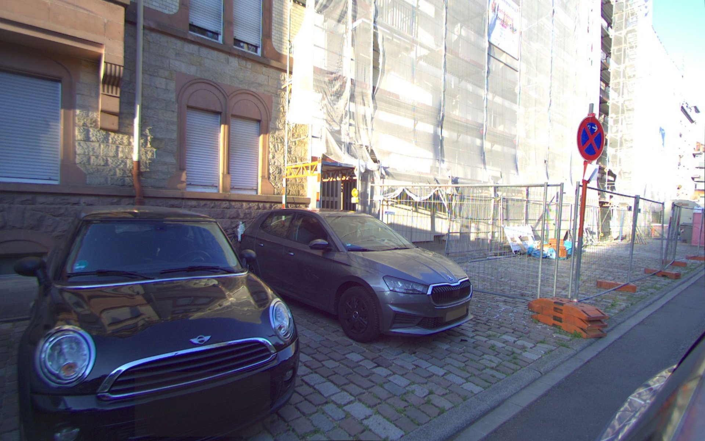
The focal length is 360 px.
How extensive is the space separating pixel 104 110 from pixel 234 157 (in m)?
2.79

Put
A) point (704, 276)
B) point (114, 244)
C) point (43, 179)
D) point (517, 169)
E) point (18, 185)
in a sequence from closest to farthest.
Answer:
point (114, 244) < point (18, 185) < point (43, 179) < point (704, 276) < point (517, 169)

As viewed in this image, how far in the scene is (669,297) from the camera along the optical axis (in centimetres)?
715

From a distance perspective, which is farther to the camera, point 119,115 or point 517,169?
point 517,169

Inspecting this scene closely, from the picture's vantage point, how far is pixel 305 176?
1002 cm

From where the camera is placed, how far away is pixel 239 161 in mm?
9000

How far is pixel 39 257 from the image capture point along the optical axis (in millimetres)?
2757

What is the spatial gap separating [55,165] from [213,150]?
9.74ft

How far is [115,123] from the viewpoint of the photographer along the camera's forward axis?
707cm

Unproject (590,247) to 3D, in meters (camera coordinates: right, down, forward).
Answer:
(10.88, 1.35, 16.34)

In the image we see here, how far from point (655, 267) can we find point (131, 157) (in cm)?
1352

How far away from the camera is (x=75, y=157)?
6745mm

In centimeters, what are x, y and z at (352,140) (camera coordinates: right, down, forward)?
(12, -182, 911)

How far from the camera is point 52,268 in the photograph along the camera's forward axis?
2.72 m

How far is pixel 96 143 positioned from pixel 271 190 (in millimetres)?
3784

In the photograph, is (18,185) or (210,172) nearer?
(18,185)

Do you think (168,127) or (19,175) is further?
(168,127)

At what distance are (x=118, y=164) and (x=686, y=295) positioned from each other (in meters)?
11.6

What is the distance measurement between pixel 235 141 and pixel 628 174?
23471mm

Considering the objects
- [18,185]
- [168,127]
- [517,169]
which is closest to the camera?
[18,185]

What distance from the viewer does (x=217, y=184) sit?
8676 millimetres

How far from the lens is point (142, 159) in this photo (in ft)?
24.4

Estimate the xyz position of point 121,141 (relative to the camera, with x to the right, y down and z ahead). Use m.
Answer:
(-4.46, -1.43, 7.20)
